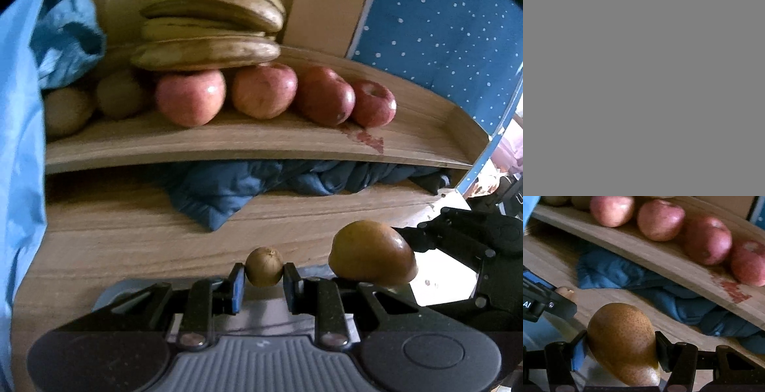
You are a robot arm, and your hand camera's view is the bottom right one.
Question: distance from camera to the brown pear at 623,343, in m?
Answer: Along the camera's viewing axis, the brown pear at 623,343 is 0.12 m out.

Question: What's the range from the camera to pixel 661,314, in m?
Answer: Looking through the camera, pixel 661,314 is about 0.26 m away.

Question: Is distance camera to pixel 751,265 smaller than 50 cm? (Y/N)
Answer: Y.

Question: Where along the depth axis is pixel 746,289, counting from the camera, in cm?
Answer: The camera is separated from pixel 746,289 by 23 cm.

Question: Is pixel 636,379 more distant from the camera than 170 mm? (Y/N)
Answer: N.

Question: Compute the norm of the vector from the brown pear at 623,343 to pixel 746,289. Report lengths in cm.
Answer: The brown pear at 623,343 and pixel 746,289 sit about 20 cm from each other.

